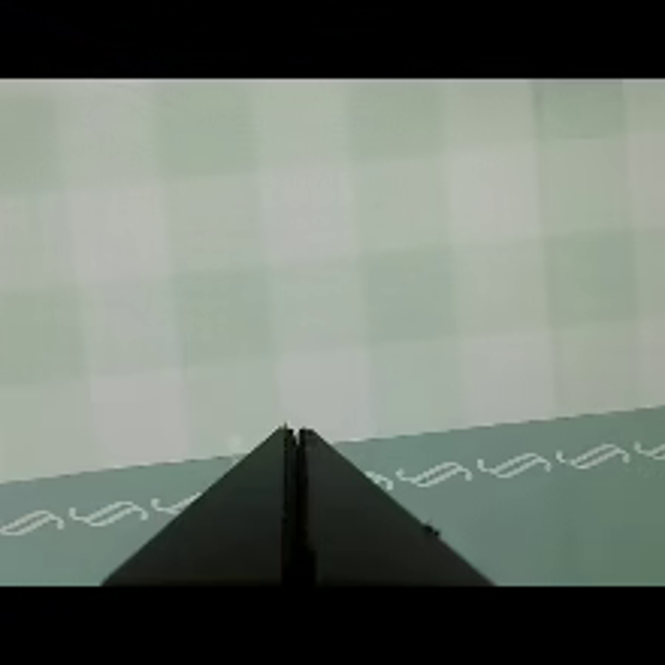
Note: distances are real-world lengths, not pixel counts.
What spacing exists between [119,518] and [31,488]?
1.51 inches

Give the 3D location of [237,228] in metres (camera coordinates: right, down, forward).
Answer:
(-0.039, -0.043, 0.300)

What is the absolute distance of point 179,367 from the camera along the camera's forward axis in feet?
0.984

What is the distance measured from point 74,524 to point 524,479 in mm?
191

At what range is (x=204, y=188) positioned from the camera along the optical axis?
0.981 feet

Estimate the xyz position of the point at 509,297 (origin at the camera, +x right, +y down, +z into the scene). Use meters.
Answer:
(0.075, -0.015, 0.310)

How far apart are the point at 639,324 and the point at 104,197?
23.1 centimetres

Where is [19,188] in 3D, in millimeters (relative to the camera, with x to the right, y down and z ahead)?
(-128, -59, 293)

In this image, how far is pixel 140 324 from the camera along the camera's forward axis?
298 millimetres

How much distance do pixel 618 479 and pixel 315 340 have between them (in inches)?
5.66

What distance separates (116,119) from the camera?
0.295 meters

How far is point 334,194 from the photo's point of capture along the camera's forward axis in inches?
11.94

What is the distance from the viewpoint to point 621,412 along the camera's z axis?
1.034 feet

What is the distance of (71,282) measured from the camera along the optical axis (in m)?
0.296

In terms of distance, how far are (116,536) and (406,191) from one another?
18.8 centimetres

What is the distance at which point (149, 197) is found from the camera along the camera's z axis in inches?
11.70

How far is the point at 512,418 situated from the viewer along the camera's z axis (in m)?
0.312

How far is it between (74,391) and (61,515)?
0.052 metres
